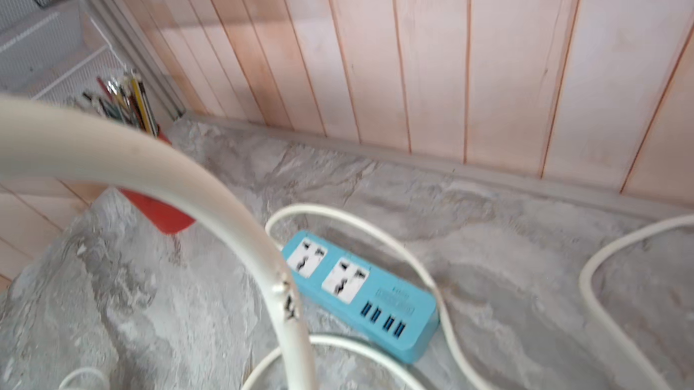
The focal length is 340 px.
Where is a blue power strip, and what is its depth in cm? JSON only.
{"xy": [386, 307], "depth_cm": 28.1}
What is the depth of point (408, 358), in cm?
26.7
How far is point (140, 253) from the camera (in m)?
0.497
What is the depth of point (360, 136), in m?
0.487
